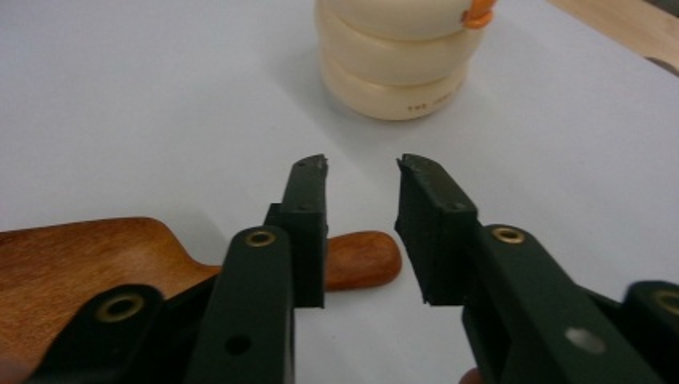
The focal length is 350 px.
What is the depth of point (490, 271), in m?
0.068
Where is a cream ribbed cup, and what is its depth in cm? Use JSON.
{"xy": [401, 55], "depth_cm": 18.3}
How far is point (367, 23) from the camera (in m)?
0.168
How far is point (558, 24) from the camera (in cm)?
28.1
